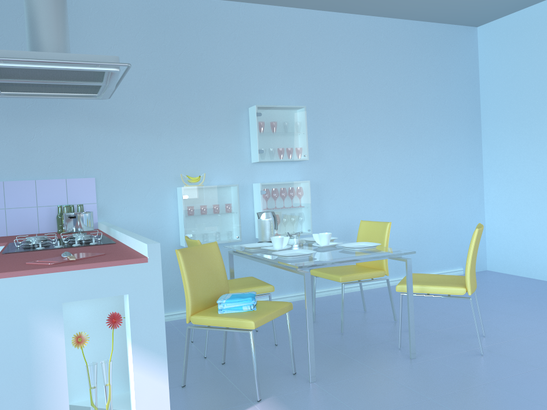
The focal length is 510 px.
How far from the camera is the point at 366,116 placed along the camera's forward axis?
4.67 m

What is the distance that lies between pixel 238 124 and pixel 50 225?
63.4 inches

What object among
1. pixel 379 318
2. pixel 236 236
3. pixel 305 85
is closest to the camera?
pixel 379 318

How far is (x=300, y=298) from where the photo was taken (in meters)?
4.41

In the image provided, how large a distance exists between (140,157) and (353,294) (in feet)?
7.11

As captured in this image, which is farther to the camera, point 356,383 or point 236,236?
point 236,236

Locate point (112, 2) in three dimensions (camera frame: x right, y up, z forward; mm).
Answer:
(-1178, 1488, 3763)

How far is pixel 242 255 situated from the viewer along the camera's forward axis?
3.36m

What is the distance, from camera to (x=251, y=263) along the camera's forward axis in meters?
4.23

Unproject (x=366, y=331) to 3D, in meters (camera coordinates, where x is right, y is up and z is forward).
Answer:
(0.62, -0.84, 3.40)

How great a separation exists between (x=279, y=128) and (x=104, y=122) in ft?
4.41

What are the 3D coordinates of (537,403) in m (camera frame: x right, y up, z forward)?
(1.13, -0.85, 2.19)

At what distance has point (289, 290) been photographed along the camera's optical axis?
4.38m

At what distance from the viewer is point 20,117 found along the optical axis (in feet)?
11.6

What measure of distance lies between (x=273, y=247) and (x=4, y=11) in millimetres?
2422

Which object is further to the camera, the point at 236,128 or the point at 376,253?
the point at 236,128

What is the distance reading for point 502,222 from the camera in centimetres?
507

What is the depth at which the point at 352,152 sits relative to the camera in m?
4.62

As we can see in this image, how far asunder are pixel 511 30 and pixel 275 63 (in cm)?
233

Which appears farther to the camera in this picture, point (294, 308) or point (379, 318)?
point (294, 308)

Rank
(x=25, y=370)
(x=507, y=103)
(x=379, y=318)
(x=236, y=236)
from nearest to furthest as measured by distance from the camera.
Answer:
(x=25, y=370) → (x=379, y=318) → (x=236, y=236) → (x=507, y=103)

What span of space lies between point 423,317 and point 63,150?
9.24 feet

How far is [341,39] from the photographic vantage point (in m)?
4.56
